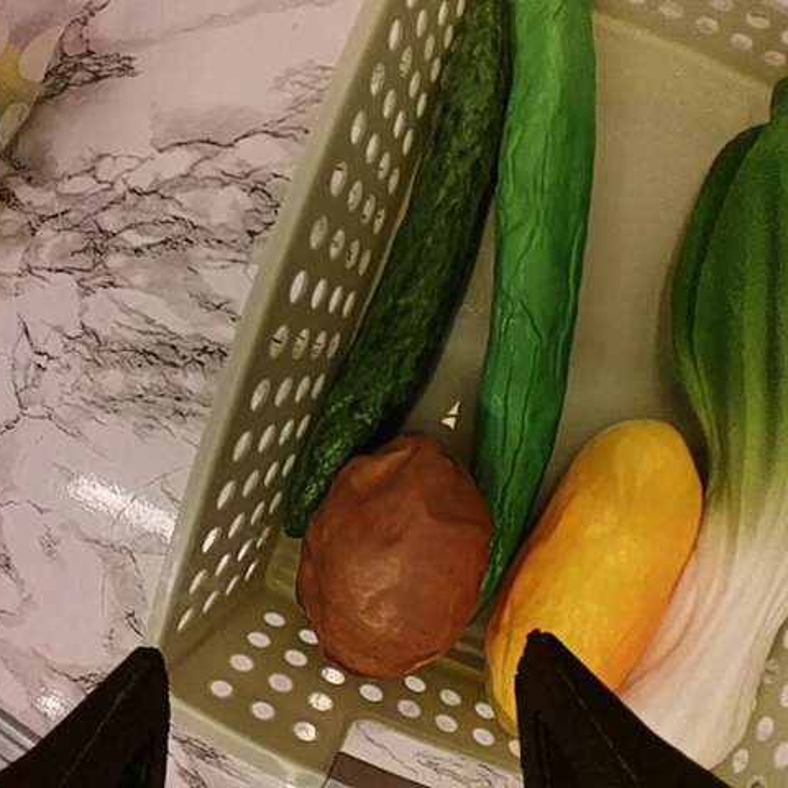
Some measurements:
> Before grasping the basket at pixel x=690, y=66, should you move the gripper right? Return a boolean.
True
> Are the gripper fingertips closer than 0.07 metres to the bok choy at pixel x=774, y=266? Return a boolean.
False
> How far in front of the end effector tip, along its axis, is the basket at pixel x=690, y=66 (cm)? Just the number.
14.1
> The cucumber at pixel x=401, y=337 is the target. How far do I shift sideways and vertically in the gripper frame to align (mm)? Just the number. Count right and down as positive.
22, -25
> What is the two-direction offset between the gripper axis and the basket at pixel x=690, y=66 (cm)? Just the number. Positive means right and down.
14.0, -12.9
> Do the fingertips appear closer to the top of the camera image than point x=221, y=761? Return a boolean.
True
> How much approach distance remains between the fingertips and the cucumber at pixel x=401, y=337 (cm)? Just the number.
10.6
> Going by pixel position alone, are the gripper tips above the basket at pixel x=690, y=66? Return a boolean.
False
